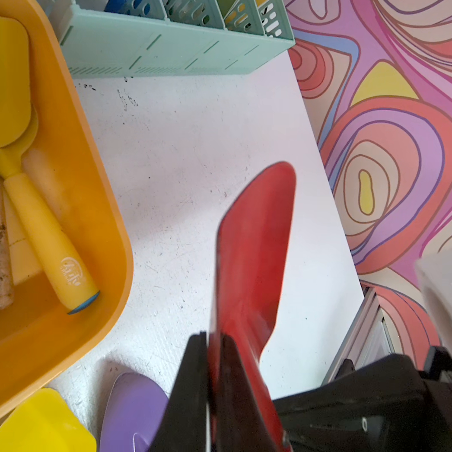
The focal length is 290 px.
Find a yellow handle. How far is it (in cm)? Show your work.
Pixel: (58, 256)
Endpoints: (13, 175), (85, 306)
Size in pixels = √((85 − 13)² + (306 − 175)²) = 149 px
Actual size ≈ 10.1 cm
Distance = focal length × actual size / size in pixels = 290 × 10.1 / 149 = 19.7 cm
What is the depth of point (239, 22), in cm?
38.3
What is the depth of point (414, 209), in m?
0.577
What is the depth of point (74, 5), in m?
0.191
